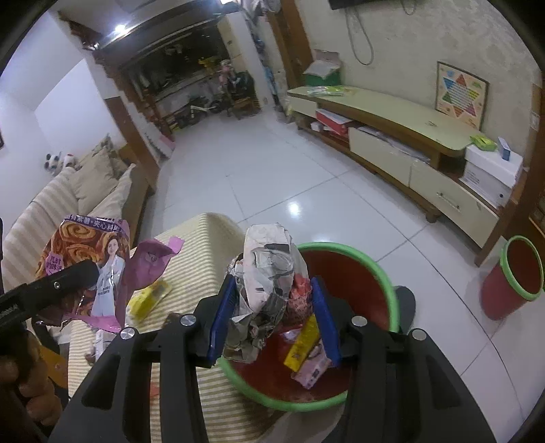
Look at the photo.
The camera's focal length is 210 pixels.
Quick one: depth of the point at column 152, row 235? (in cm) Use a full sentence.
The depth of the point at column 152, row 235 is 135.0 cm.

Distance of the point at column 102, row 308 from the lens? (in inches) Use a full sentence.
The camera is separated from the point at column 102, row 308 by 4.0 in.

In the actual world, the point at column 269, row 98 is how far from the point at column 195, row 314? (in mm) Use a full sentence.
The estimated distance from the point at column 195, row 314 to the point at column 269, row 98 is 3252 mm.

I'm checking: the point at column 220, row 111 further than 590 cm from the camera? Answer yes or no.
no

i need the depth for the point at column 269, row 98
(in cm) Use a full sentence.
In camera coordinates, the point at column 269, row 98 has a depth of 267.5 cm.

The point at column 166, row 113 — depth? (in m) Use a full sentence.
In camera coordinates, the point at column 166, row 113 has a depth of 3.587 m.

